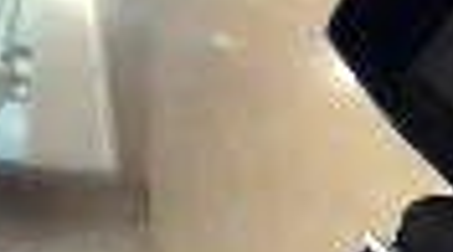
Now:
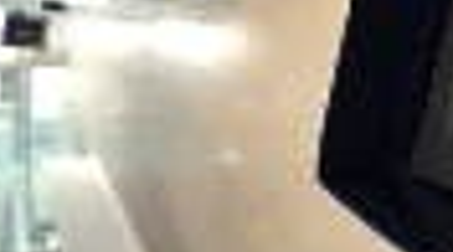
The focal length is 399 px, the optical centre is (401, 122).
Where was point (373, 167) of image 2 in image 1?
[385, 42]
